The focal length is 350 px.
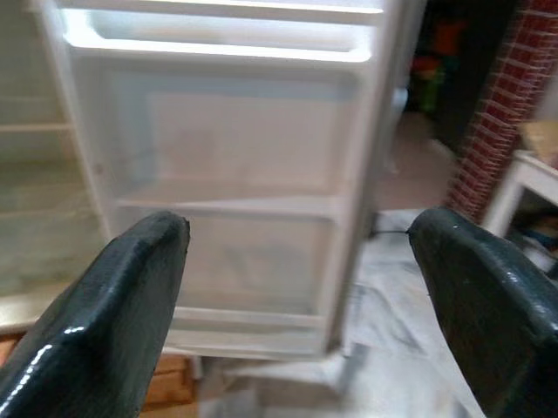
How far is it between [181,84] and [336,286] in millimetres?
349

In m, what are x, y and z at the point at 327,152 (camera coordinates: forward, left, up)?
(0.447, -0.058, 0.065)

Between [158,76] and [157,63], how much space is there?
0.016 metres

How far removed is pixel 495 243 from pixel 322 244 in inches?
16.60

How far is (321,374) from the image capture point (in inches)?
35.45

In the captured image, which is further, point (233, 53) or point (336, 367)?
point (336, 367)

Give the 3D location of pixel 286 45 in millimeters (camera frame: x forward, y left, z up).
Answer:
(355, -5, 159)

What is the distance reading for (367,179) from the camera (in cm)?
43.6

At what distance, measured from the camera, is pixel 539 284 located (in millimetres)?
61

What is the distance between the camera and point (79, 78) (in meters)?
0.370

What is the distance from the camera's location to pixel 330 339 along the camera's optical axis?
0.600 metres

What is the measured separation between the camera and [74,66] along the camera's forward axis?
1.184ft

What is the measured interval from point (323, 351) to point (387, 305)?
556 mm

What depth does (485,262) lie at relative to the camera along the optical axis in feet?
0.224

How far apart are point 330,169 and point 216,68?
7.41 inches

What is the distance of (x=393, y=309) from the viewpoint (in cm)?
108.9

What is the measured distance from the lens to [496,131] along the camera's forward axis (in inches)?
49.61

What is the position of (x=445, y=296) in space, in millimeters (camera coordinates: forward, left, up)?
(84, -39, -22)

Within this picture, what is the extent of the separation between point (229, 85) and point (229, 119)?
0.042m

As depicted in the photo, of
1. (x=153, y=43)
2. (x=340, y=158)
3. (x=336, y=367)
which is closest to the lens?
(x=153, y=43)

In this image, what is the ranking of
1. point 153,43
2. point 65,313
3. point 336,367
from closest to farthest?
point 65,313 → point 153,43 → point 336,367

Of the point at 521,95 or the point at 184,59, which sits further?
the point at 521,95

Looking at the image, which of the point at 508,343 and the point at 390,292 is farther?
the point at 390,292
